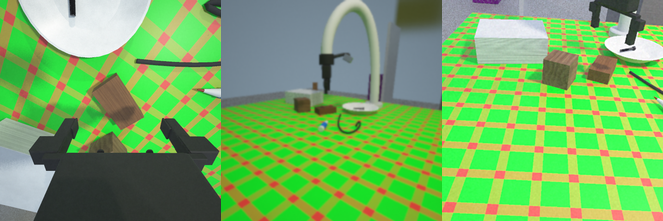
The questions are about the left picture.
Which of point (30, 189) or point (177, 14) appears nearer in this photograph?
point (177, 14)

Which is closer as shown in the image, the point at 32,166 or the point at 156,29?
the point at 156,29

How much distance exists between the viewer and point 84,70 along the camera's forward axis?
8.14 inches

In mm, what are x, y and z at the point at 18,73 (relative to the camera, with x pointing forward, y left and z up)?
(209, 153, 61)

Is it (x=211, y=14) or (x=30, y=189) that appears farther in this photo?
(x=30, y=189)

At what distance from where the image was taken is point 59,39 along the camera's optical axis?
0.562 ft

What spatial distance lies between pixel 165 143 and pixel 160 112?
0.253 feet

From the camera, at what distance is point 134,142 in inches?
10.60

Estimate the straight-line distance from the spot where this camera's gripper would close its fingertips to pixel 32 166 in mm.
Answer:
177

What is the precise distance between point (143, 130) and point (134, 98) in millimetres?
71

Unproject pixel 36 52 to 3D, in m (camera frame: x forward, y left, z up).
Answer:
(0.195, 0.115, 0.090)

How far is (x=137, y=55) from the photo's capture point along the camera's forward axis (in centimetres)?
19.6

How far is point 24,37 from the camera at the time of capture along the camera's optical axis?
0.187m

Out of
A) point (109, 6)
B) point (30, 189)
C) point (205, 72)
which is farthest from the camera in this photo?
point (30, 189)

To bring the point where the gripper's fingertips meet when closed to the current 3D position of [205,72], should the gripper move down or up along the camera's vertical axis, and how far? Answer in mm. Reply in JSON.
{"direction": "up", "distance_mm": 77}

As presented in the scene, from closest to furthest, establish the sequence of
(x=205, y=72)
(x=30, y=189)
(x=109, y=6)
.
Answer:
1. (x=109, y=6)
2. (x=205, y=72)
3. (x=30, y=189)

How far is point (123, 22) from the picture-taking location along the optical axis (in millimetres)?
168

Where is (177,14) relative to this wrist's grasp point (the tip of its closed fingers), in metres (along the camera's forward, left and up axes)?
(0.031, -0.082, 0.147)

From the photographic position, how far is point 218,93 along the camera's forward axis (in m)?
0.206

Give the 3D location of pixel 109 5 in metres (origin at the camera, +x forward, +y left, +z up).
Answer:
(0.167, 0.001, 0.139)

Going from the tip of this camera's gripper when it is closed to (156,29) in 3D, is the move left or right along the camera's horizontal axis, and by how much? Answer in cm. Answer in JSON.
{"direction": "right", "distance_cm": 5.6}

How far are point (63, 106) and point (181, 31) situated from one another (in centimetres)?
22.4

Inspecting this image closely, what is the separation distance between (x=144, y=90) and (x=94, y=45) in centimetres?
10.8

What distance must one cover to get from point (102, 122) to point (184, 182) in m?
0.193

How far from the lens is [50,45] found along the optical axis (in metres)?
0.191

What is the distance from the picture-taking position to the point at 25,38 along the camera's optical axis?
187 mm

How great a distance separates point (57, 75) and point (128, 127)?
0.161 m
